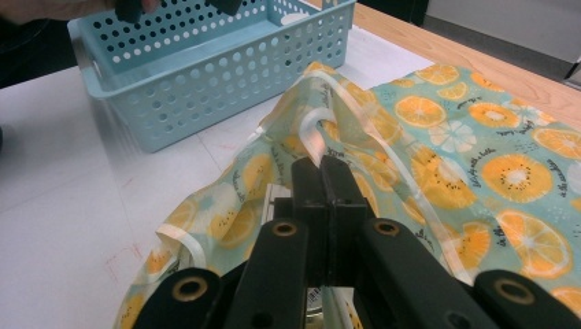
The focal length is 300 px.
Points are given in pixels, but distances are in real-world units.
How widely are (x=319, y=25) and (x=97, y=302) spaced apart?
1.070 feet

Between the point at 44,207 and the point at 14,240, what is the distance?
0.034m

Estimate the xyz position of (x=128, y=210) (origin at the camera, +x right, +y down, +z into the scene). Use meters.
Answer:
(-0.146, 0.042, 0.268)

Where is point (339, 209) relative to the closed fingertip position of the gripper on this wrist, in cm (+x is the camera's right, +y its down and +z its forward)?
(0.4, 0.5, -3.5)

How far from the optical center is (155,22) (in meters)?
0.416

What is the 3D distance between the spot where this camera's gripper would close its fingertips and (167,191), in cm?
20.8

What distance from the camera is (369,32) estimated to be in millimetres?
487

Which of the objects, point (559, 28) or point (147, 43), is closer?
point (147, 43)

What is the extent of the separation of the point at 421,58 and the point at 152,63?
37.7 cm

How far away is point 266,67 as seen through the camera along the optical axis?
1.058 ft

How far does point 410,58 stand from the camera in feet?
1.283

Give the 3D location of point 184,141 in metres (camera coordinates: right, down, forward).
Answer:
(-0.114, -0.024, 0.322)

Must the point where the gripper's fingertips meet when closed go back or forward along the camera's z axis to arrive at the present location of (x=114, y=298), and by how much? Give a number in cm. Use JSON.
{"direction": "forward", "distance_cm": 10.5}

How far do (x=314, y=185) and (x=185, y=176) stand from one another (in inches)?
8.89

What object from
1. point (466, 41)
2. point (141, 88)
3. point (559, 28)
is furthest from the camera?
point (466, 41)

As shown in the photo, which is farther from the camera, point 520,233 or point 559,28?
point 559,28

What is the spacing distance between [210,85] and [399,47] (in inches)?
10.67

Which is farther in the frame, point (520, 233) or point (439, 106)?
point (439, 106)

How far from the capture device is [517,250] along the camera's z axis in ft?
0.686

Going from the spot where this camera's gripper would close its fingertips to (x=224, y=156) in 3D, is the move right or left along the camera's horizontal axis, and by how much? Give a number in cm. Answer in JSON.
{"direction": "left", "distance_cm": 7.5}

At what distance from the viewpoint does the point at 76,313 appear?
8.36 inches

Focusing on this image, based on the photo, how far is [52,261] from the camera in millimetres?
241

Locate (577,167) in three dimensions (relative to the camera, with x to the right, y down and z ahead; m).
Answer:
(0.233, 0.003, 0.240)

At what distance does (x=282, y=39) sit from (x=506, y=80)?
28.9cm

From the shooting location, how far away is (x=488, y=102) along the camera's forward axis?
0.311 m

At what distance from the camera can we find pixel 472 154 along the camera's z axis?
0.877 feet

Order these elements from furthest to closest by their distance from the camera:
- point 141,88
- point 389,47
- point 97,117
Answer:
point 389,47 > point 97,117 > point 141,88
